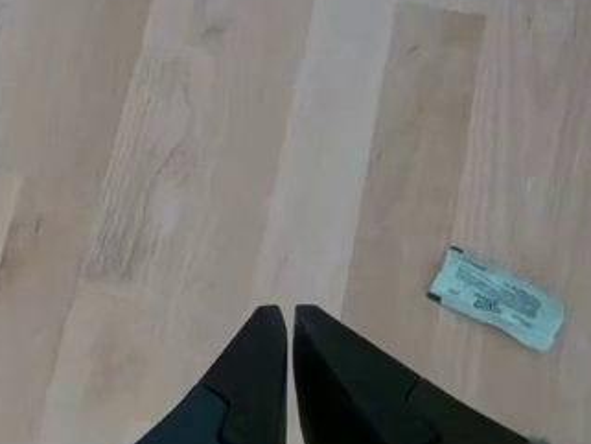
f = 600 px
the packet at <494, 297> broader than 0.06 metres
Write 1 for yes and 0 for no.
0
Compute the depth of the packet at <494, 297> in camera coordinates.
About 0.287 metres.
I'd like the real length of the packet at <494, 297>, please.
About 0.062 metres.
